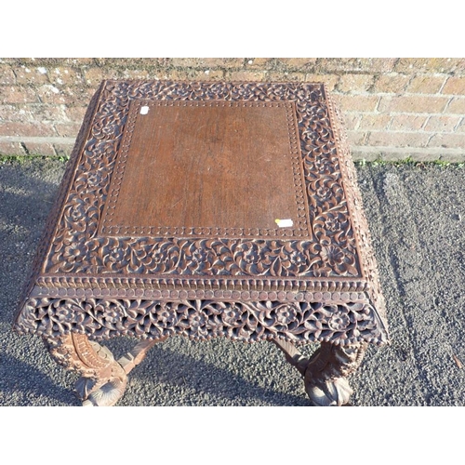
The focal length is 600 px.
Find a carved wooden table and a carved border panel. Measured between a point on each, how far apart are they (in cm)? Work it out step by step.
Carved wooden table: pixel (206, 234), depth ≈ 93.6 cm
Carved border panel: pixel (205, 320), depth ≈ 91.8 cm
Offset in the image plane ≈ 13.1 cm
Depth offset = 93.6 - 91.8 = 1.8 cm
Straight-line distance = √(offset in the image plane² + depth offset²) = √(13.1² + 1.8²) = 13.2 cm
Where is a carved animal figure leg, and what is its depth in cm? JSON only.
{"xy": [96, 366], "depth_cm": 110.4}
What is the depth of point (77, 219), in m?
0.959
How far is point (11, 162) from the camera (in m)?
1.641
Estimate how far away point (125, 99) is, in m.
1.129
